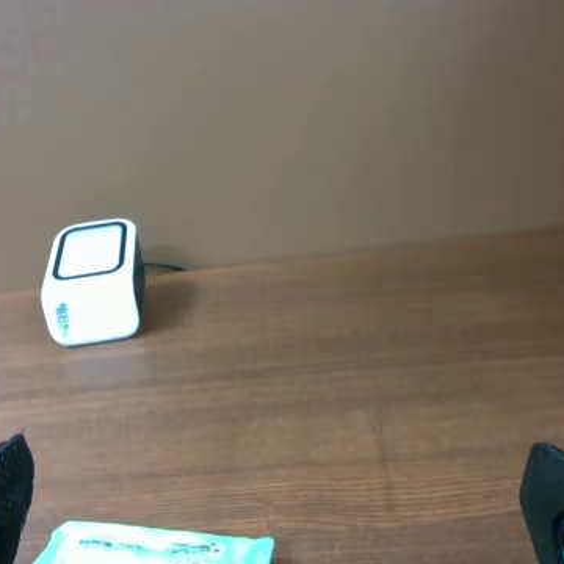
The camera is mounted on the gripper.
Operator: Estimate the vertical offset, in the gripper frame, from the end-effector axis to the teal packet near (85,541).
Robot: The gripper should go 167 millimetres down.
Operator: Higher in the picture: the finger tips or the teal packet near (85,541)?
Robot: In the picture, the finger tips appear higher than the teal packet near (85,541).
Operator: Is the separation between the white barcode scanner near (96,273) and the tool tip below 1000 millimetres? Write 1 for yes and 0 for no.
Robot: 1
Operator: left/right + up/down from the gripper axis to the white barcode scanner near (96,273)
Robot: Shift 179 millimetres left and 128 millimetres down.
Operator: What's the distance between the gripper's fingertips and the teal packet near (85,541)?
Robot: The gap is 227 millimetres.
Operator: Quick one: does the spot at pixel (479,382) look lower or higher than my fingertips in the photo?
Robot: The spot at pixel (479,382) is higher in the photo.
